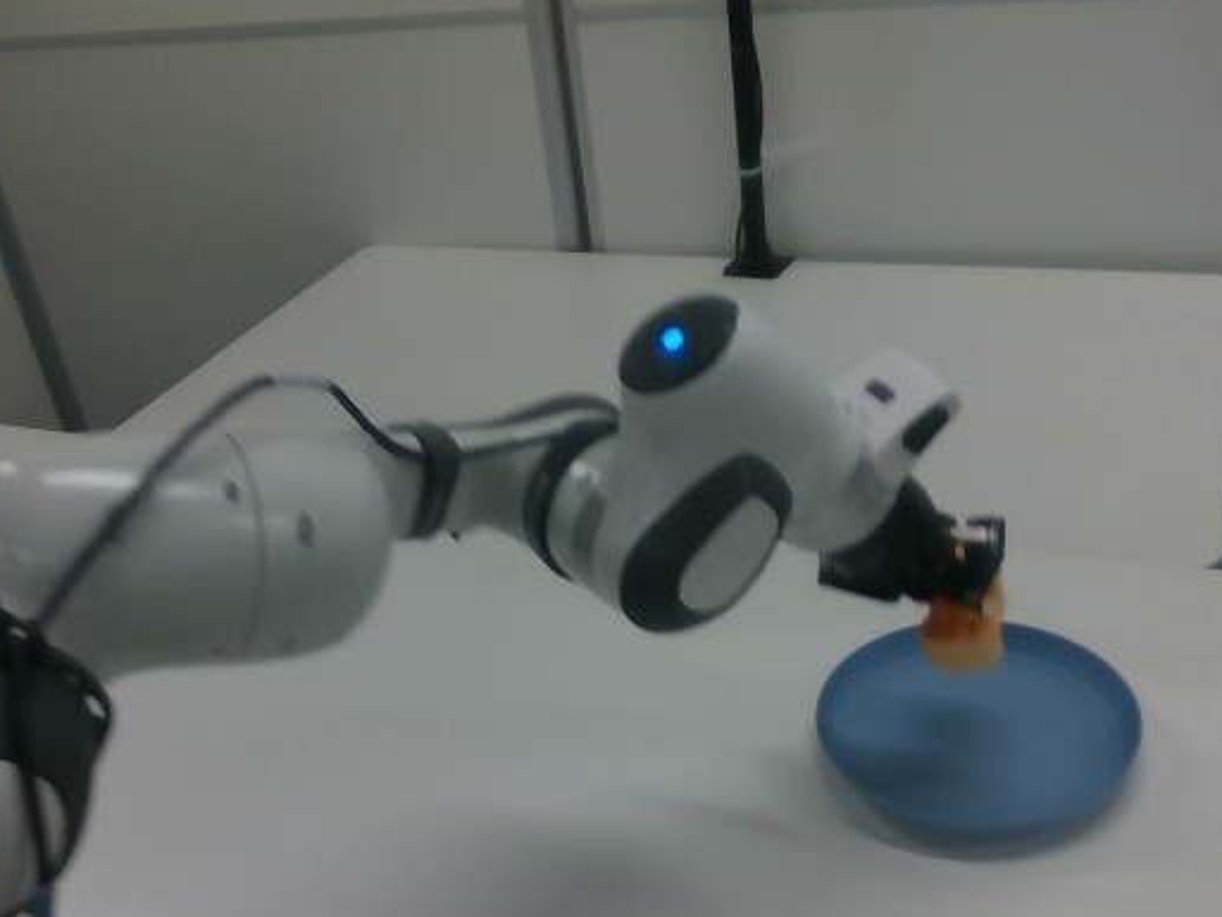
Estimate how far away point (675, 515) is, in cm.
75.2
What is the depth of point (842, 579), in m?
0.962
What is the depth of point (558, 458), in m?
0.814
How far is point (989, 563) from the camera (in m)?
0.897
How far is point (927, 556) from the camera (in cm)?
90.5
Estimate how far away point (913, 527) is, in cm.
86.7
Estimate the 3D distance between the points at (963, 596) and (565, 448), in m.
0.305
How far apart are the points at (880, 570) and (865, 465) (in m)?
0.092
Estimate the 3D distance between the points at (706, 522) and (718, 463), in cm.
3.2
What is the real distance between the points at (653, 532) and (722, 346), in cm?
10.1
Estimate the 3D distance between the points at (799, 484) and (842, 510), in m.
0.039
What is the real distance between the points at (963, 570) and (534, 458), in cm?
31.1
